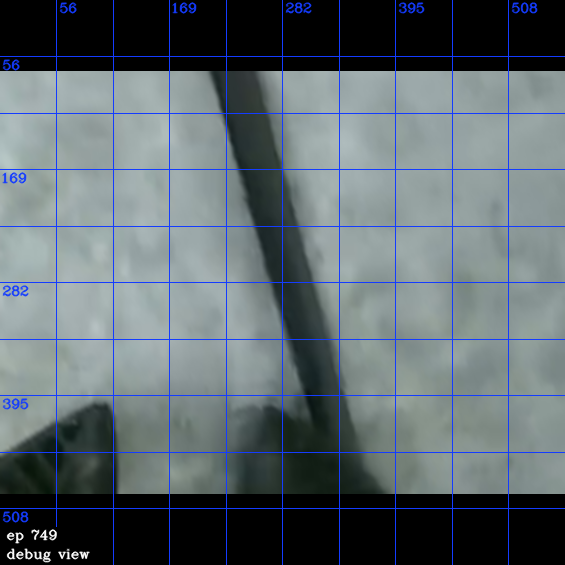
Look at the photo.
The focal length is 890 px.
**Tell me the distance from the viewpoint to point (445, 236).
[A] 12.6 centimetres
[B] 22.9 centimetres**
[A] 12.6 centimetres

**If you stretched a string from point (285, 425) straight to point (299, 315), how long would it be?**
1.5 centimetres

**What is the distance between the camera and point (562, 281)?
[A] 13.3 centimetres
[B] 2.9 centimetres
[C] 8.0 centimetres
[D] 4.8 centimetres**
[A] 13.3 centimetres

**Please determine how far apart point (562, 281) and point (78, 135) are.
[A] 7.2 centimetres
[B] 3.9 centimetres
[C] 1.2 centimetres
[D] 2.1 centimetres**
[A] 7.2 centimetres

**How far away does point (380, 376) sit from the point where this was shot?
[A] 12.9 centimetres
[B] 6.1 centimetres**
[A] 12.9 centimetres

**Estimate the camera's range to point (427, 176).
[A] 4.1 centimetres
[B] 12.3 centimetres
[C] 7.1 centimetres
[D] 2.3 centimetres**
[B] 12.3 centimetres

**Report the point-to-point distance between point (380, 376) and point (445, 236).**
2.2 centimetres

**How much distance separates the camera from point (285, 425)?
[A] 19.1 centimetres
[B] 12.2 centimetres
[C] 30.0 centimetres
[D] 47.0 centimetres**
[B] 12.2 centimetres

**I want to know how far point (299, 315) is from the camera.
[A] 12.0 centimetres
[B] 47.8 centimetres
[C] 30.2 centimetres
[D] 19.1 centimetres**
[A] 12.0 centimetres

